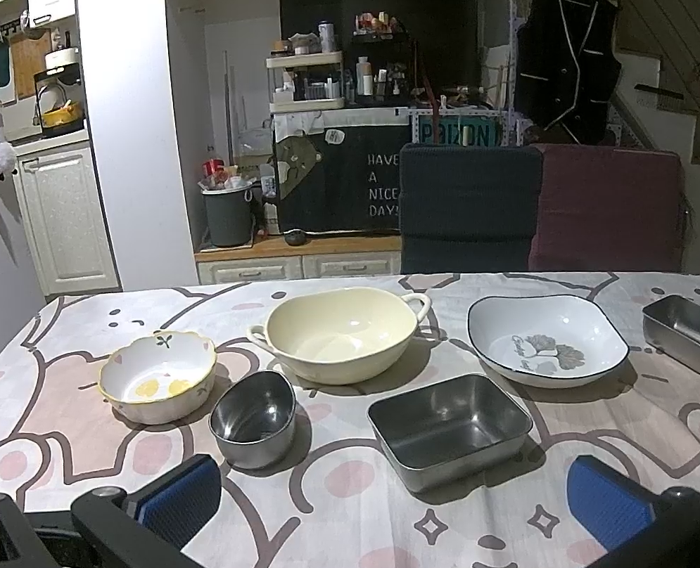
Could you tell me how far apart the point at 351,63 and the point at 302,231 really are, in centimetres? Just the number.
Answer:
81
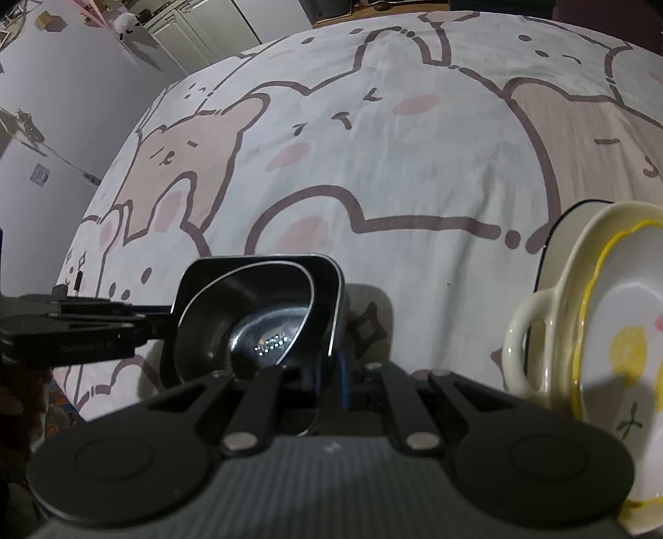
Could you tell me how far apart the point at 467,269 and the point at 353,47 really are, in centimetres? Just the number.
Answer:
36
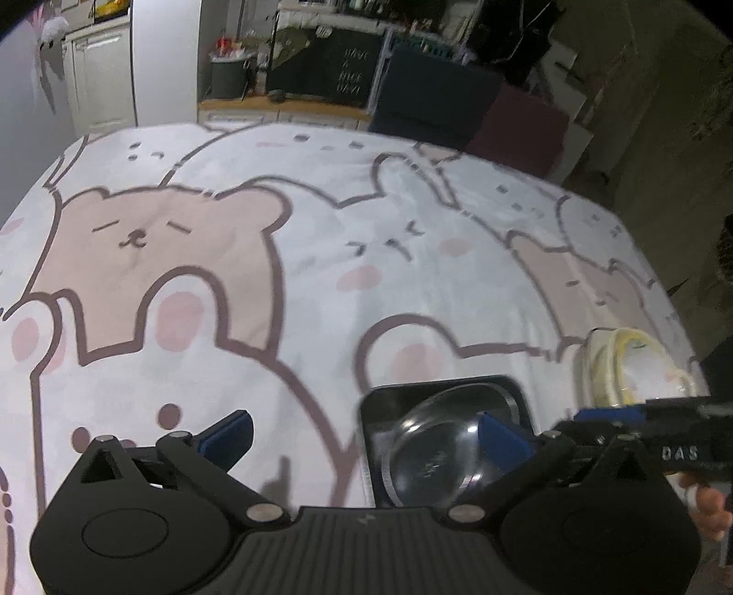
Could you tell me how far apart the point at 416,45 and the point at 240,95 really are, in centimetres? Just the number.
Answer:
105
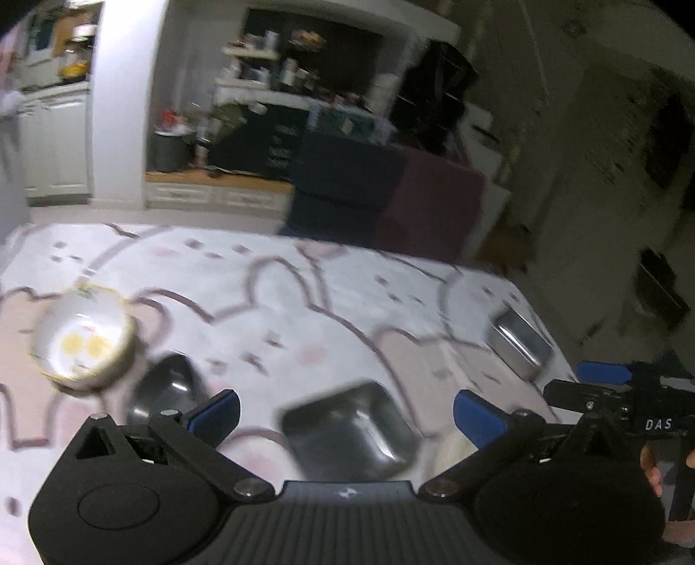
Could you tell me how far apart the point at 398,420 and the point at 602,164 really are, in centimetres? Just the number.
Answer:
293
